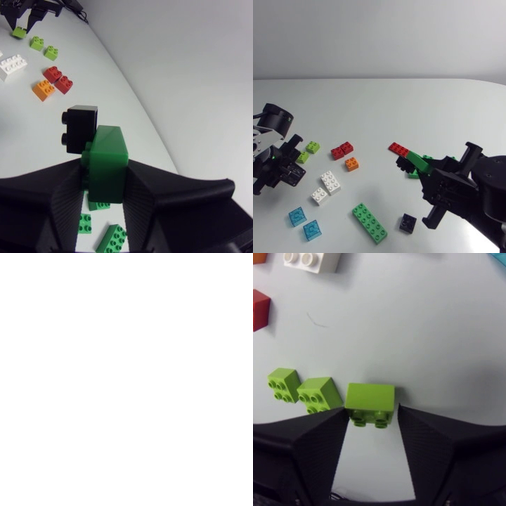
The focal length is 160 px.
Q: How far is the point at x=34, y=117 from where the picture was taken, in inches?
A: 9.2 inches
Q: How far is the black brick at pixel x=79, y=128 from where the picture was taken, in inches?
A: 4.1 inches
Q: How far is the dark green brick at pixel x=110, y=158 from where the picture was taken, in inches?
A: 3.0 inches
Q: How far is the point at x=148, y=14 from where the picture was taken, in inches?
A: 27.4 inches
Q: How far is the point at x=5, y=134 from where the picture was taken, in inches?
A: 6.9 inches
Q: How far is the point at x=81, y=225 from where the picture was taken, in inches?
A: 7.3 inches
